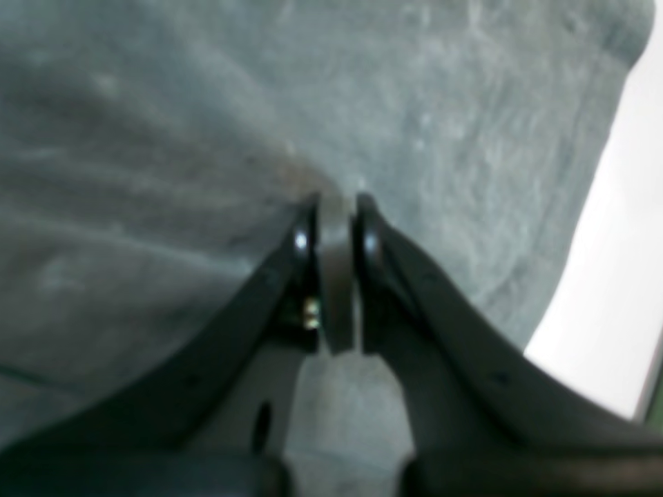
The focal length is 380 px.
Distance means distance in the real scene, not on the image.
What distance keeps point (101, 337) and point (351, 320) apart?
0.221ft

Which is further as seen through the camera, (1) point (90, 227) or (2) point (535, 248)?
(2) point (535, 248)

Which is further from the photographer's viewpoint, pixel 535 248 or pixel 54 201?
pixel 535 248

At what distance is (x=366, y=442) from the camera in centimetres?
13.1

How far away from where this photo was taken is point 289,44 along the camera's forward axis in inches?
4.39

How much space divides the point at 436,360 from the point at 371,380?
68mm

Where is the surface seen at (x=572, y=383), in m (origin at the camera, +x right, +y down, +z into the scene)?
(0.107, 0.060, 0.162)

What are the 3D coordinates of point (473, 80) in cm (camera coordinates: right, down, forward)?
(5.0, -6.0, 13.2)

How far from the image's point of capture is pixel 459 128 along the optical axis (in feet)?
0.431

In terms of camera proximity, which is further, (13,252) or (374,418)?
(374,418)

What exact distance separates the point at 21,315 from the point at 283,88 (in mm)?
91

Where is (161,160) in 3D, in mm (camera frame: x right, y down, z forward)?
(-45, -24, 105)

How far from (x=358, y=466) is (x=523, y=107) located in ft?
0.471

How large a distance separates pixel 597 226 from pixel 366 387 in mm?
120

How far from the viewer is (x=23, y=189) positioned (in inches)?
3.78

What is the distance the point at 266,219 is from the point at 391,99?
5.7cm

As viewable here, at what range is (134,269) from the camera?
105mm

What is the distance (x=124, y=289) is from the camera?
0.105 metres

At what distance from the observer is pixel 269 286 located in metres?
0.082

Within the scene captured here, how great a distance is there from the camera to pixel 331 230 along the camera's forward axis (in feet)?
0.307

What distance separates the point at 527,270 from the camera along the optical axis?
0.145 meters
